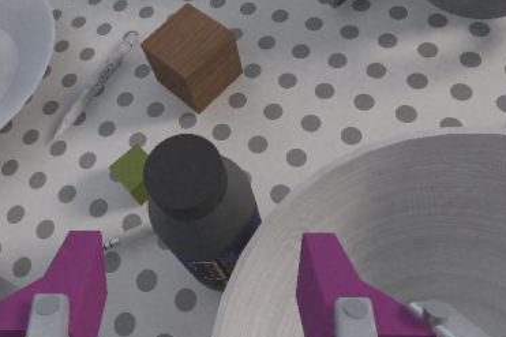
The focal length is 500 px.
(1) In this image, how far are the gripper's fingertips from the bowl at (x=454, y=243)?
Solution: The bowl at (x=454, y=243) is 16.0 centimetres away.
(2) Is 10 centimetres more than the distance from the fingertips to the block at (x=192, y=56)?
Solution: No
(3) The distance from the gripper fingertips to the bottle is what?
Solution: 5.5 centimetres in a straight line.
